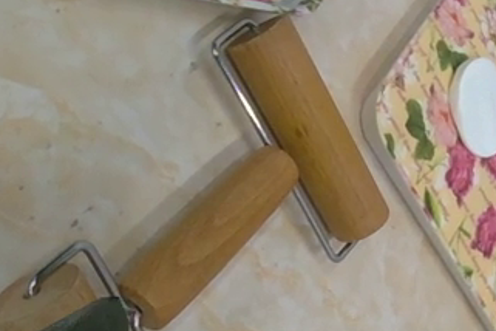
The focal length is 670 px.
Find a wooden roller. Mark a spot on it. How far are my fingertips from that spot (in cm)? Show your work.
Where the fingertips would meet: at (312, 312), depth: about 14.9 cm
Wooden roller: at (269, 56), depth: about 27.9 cm
Ahead = object depth - fingertip depth = 27.9 - 14.9 = 13.0 cm
Right of the fingertips: about -2.2 cm
Down from the fingertips: about -8.9 cm
Distance = sqrt(ahead^2 + right^2 + down^2) = sqrt(13.0^2 + (-2.2)^2 + (-8.9)^2) = 15.9 cm
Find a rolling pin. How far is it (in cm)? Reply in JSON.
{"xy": [183, 260], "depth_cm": 24.4}
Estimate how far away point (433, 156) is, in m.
0.393
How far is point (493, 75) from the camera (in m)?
0.427
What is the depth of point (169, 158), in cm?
26.8
